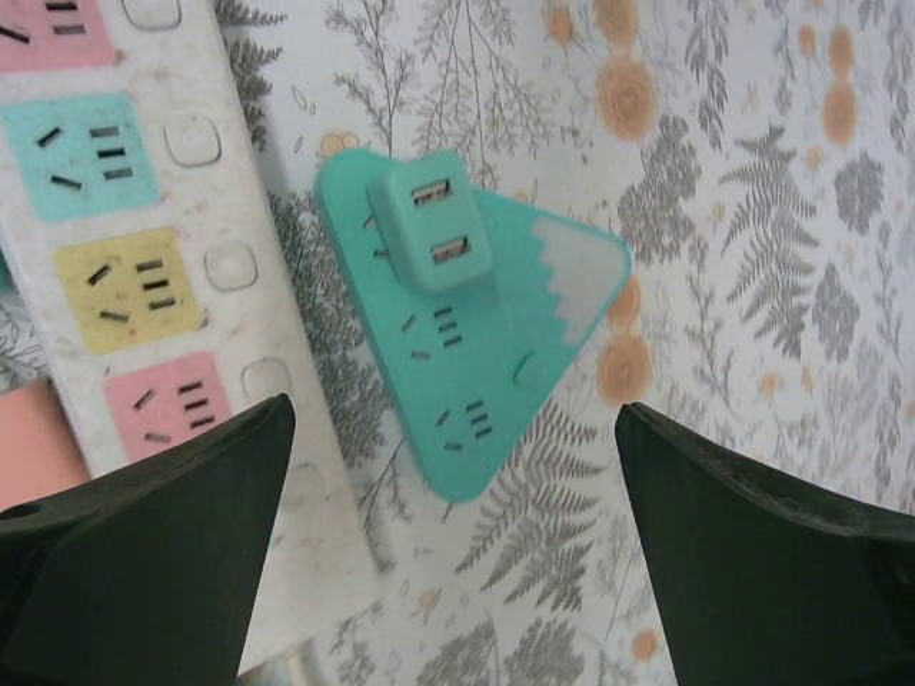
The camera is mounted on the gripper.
Q: Suppose the teal cube plug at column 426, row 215 slid a tiny bit left within the picture. Would its on-screen distance from the white power strip grow?
A. no
B. yes
A: A. no
Q: Which side edge of the image is the teal cube plug not nearer to than the white power strip, right or left?
A. left
B. right
A: A. left
Q: During a left-to-right gripper sweep in the camera's view, is the socket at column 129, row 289 reached before or after the gripper's present spot?
A. before
B. after
A: A. before
Q: Could the gripper sweep through the whole left half of the photo and hit the socket?
A. no
B. yes
A: B. yes
